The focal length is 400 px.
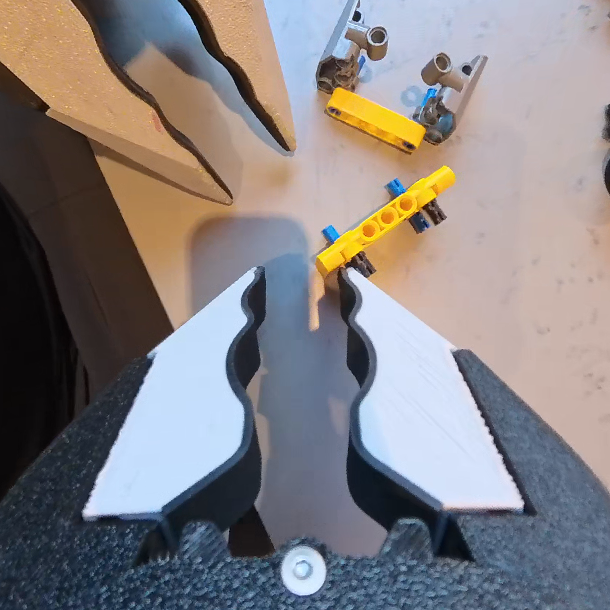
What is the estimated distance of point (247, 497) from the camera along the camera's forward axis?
7.3 centimetres

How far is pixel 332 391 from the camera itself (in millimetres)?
163

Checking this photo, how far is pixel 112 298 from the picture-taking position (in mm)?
247

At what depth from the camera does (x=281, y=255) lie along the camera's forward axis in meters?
0.16

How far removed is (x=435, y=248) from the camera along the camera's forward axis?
16.6cm

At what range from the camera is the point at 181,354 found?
0.310 feet

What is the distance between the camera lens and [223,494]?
67 millimetres

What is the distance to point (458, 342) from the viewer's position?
6.50 inches

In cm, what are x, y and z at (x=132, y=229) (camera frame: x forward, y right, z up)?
(16.4, -7.0, 3.0)

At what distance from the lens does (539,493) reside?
0.07 m

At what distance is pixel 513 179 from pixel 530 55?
2.04 inches

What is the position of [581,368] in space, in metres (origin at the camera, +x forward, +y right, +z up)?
(0.166, 0.116, -0.027)

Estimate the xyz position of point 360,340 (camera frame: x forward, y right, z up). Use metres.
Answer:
(0.105, 0.015, -0.010)

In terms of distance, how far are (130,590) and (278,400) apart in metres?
0.12

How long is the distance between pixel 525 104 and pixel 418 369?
141 mm

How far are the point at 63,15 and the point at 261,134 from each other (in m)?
0.07
